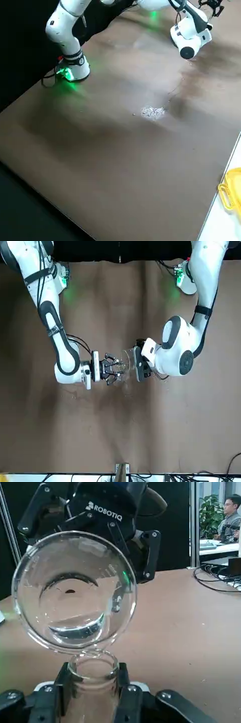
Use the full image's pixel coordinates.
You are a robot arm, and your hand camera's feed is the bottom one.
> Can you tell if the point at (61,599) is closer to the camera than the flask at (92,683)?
no
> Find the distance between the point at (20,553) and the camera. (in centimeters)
It's 127.0 centimeters away.
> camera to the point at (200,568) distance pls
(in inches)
Looks like 47.3 inches.
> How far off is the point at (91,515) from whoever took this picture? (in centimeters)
Roughly 22.6 centimeters from the viewpoint.
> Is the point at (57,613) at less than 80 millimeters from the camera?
no
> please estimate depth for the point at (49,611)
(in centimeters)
Maybe 18.3 centimeters.
